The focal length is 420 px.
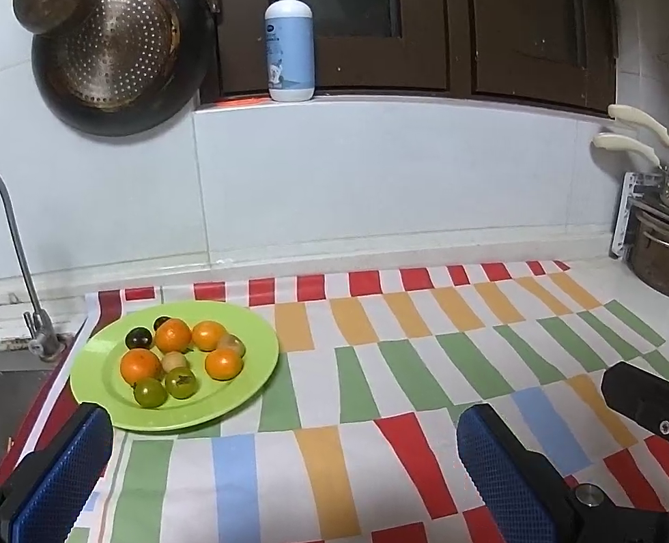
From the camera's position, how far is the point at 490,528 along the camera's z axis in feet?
0.78

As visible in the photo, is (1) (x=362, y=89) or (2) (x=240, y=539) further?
(1) (x=362, y=89)

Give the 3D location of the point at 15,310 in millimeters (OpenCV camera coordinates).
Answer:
(-462, 53, 480)

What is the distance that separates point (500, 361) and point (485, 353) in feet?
0.07

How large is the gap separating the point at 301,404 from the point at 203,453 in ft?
0.33

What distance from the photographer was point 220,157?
1.614ft

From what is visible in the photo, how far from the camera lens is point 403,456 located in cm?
30.7

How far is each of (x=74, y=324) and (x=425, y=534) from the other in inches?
19.38

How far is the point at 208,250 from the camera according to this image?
53.9cm

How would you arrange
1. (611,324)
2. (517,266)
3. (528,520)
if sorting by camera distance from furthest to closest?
1. (517,266)
2. (611,324)
3. (528,520)

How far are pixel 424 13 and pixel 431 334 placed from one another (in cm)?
45.9

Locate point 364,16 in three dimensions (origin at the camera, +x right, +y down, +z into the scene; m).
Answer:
(0.054, -0.368, 0.525)

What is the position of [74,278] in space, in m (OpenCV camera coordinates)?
(-0.358, 0.007, 0.500)

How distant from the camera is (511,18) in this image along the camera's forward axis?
21.76 inches

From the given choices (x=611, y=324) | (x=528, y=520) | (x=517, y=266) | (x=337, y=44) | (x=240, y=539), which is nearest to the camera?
(x=528, y=520)

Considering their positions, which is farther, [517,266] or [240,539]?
[517,266]

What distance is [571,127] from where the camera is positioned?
58.1 cm

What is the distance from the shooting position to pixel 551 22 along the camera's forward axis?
22.44 inches

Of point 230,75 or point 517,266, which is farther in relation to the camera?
point 517,266

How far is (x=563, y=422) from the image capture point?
0.33m

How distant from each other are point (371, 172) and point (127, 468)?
1.462ft

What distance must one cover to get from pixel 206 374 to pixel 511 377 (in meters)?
0.31

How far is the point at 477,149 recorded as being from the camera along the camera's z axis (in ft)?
1.85
